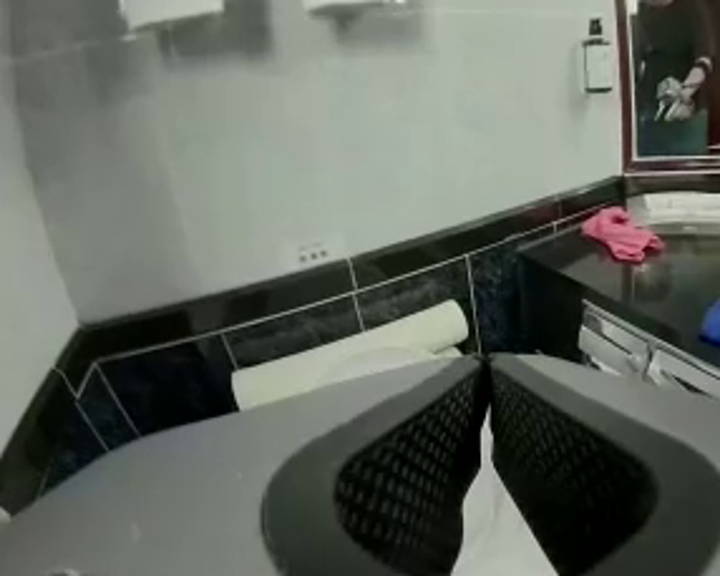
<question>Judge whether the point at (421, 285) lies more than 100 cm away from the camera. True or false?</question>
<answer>False</answer>
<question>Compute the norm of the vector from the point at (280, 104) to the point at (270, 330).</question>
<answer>37.3 cm</answer>
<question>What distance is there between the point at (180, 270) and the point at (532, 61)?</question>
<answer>73.1 cm</answer>
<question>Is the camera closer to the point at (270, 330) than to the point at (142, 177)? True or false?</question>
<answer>False</answer>
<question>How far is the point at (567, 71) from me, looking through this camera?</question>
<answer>61.6 cm</answer>
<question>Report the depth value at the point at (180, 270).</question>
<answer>62.3 cm</answer>
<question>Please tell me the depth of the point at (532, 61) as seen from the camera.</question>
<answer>59.2 cm</answer>
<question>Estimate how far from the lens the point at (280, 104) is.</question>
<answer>54.7 cm</answer>
